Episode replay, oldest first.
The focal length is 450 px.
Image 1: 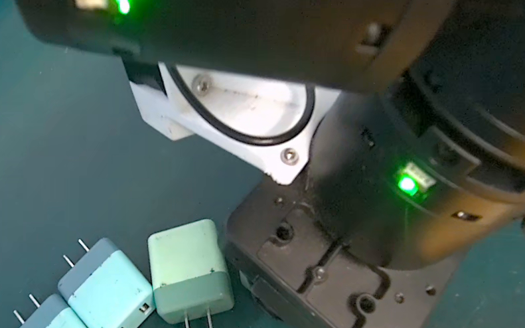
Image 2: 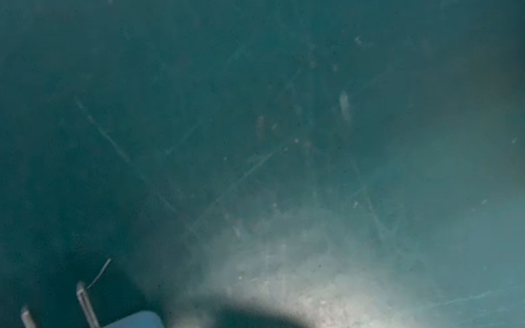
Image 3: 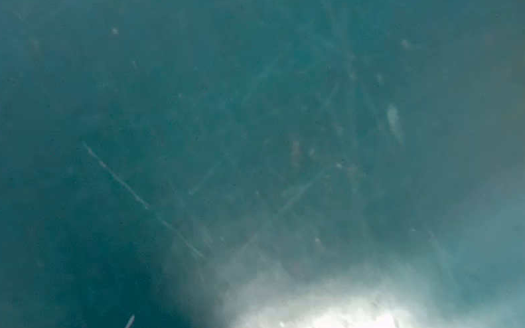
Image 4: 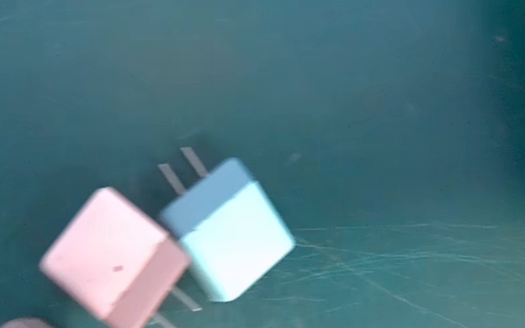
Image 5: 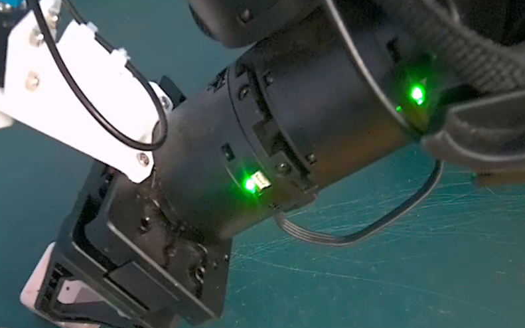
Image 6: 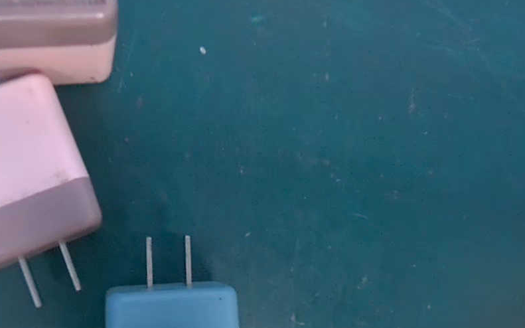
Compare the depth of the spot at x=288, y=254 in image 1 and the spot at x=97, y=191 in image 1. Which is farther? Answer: spot at x=97, y=191 in image 1
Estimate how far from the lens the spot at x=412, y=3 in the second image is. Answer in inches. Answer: 5.0
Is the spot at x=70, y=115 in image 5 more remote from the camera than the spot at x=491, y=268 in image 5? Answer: No
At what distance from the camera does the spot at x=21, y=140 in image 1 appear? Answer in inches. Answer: 12.0
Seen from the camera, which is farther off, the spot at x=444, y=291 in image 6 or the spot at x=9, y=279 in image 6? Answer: spot at x=444, y=291 in image 6
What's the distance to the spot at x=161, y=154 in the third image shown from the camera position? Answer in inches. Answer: 3.6
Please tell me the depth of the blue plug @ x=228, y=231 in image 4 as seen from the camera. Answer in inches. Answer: 7.0
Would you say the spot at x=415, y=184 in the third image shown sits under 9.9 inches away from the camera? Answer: Yes
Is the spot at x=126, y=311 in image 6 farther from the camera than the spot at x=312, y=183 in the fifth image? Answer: No
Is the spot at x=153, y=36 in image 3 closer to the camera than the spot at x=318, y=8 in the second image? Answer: Yes
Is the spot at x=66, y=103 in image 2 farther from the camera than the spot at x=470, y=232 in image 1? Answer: No
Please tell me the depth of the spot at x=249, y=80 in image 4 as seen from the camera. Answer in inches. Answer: 8.8
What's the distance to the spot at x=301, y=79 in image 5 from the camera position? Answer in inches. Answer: 5.4
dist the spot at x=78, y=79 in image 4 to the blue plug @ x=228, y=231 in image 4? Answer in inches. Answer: 3.7
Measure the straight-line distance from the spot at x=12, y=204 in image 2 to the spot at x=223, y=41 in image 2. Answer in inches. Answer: 2.4
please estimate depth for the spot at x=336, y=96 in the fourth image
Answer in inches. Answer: 9.4
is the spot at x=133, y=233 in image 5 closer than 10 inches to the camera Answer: Yes
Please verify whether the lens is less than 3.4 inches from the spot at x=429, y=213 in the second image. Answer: No
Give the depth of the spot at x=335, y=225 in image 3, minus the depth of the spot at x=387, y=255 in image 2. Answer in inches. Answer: -1.1
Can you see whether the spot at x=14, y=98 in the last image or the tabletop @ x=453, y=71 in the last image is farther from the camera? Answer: tabletop @ x=453, y=71 in the last image
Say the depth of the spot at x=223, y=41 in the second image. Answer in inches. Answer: 4.3
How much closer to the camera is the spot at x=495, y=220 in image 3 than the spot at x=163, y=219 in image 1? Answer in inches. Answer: 5.9
